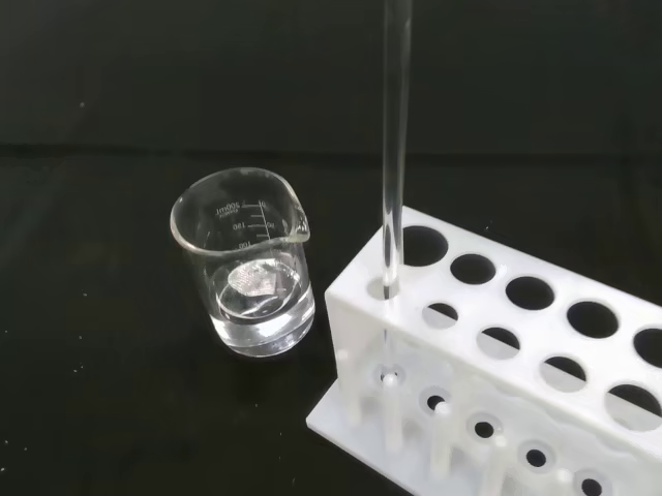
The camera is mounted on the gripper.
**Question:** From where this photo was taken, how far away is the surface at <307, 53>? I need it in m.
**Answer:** Roughly 0.625 m

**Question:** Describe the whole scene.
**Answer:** A clear beaker holding some colourless liquid stands on a dark surface. To its right is a white rack with rows of round holes, and a clear, slender rod or tube stands upright in one of them.

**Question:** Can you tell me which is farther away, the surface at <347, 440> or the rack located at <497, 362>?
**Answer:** The surface at <347, 440>

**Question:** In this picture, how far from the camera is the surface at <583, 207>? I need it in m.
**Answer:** Roughly 0.447 m

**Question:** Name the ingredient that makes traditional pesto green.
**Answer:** Fresh basil

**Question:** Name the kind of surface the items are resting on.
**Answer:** A black, smooth-looking tabletop

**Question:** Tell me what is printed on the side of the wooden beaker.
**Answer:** The beaker is clear and looks like glass, not wood, and it has white measurement markings on its side.

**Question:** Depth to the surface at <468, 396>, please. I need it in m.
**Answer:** Roughly 0.293 m

